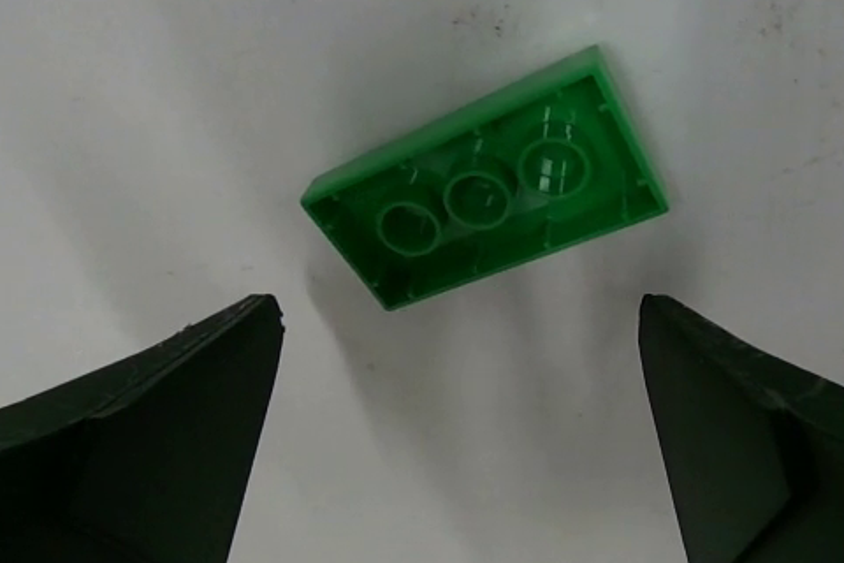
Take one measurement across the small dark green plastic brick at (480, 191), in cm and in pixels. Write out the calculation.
Physical size ≈ 3.2 cm
Edges: (447, 117), (514, 266)
Size in the image = √((514 − 447)² + (266 − 117)²) = 163 px
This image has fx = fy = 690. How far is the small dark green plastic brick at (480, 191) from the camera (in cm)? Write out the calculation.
Depth = focal length × physical size ÷ size in the image = 690 × 3.2 ÷ 163 = 13.5 cm
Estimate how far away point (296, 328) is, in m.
0.17
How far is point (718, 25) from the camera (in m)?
0.12
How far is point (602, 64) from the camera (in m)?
0.11
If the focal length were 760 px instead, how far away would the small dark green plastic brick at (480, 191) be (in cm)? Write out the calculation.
Depth = focal length × physical size ÷ size in the image = 760 × 3.2 ÷ 163 = 14.9 cm
